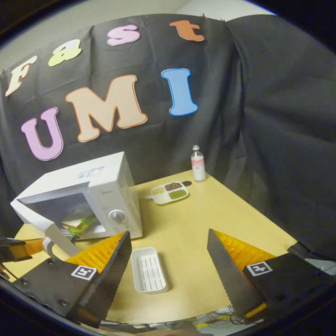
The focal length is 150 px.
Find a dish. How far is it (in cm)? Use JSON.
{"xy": [169, 192], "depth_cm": 66.6}
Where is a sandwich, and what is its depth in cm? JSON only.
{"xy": [78, 224], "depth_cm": 40.7}
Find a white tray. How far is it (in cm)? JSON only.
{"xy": [149, 270], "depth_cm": 30.1}
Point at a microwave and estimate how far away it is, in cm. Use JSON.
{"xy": [92, 196], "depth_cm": 33.8}
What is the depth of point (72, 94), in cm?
52.5
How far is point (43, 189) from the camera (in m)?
0.344
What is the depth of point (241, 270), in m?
0.067
